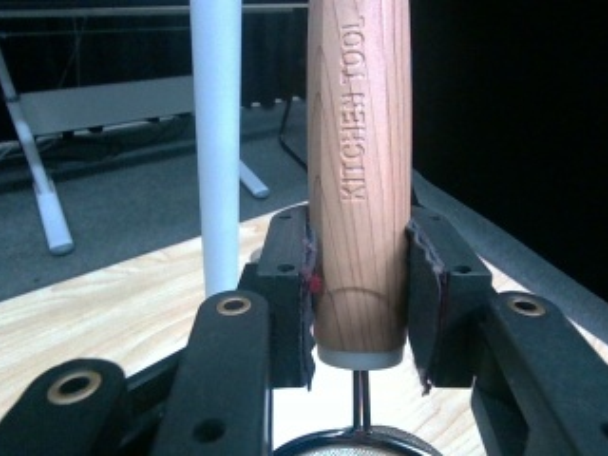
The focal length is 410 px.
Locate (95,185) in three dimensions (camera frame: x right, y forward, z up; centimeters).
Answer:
(-78.8, 157.6, 16.2)

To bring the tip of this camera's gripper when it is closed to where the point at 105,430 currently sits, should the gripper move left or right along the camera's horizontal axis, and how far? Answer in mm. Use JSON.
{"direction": "left", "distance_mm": 39}

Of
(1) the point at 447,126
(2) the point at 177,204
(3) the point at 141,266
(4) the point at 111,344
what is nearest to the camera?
(4) the point at 111,344

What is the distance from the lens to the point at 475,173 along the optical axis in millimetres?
1594

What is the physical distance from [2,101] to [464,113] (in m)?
1.78

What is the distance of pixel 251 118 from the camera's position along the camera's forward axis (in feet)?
7.39

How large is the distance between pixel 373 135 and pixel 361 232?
0.073ft

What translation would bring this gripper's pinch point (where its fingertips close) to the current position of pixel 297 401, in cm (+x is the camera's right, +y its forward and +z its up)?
(-2.0, 25.3, -14.8)

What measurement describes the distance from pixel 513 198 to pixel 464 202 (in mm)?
241

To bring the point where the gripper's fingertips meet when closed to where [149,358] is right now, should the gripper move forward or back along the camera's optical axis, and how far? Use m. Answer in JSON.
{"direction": "forward", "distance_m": 0.281}

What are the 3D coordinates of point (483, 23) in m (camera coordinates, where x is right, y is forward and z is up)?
(0.594, 1.332, 0.675)

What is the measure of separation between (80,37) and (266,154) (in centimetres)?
84.8

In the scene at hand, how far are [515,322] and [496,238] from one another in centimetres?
165.4

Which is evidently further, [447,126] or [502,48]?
[447,126]

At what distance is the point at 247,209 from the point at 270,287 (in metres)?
1.52

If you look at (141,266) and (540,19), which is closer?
(141,266)

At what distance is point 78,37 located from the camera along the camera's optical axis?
144.8cm

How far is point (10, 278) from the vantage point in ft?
3.86

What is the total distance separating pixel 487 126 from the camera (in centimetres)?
146.7

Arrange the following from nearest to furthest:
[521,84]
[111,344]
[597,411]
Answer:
1. [597,411]
2. [111,344]
3. [521,84]

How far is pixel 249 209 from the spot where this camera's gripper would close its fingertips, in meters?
1.49

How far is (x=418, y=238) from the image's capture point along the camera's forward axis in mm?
92

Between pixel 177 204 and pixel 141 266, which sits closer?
pixel 141 266

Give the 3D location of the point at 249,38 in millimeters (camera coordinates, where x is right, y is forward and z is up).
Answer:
(-269, 2051, 943)

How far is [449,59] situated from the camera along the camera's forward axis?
1.51 m

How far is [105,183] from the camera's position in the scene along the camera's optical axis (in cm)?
158.9

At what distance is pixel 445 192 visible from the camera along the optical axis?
1.79 m
